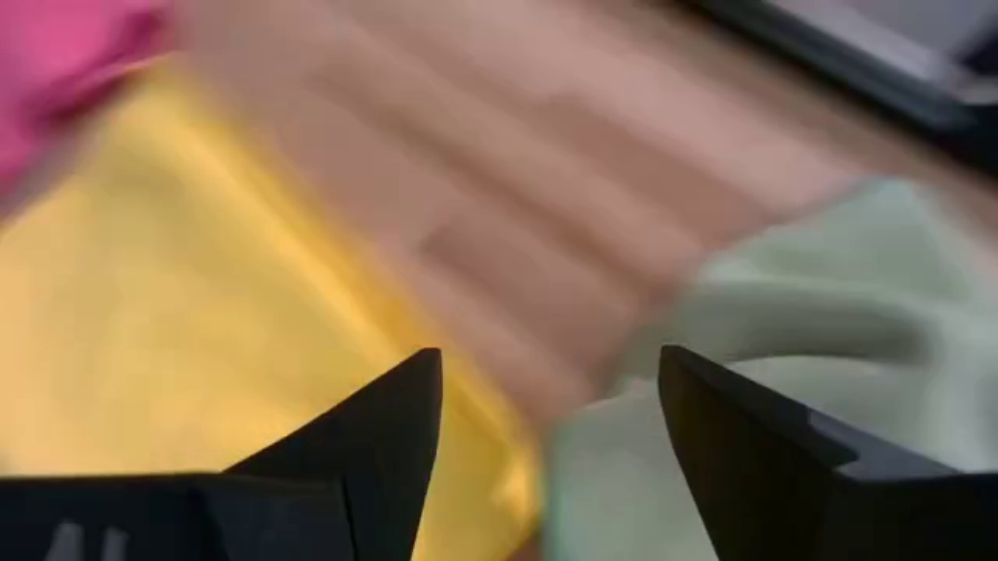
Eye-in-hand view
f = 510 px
Q: Vertical misalignment, gripper frame, to the hot pink towel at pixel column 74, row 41: how much and which way in mm? Roughly is fine.
A: up by 84
Q: Should you shift left or right to be lined up with the hot pink towel?
A: left
Q: fingertips to the hot pink towel, forward component along the approach axis only in mm? Roughly is fine. Just the number.
A: 215
